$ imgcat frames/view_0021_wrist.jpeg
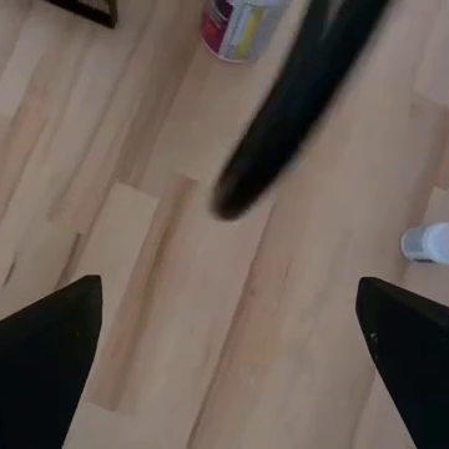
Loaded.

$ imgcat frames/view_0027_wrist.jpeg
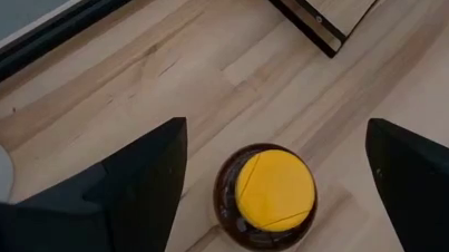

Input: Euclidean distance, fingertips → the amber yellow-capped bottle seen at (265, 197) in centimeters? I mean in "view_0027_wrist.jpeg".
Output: About 11.4 cm straight-line.
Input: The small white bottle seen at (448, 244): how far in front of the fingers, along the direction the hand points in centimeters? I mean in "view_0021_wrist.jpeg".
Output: 19.3 cm or so.
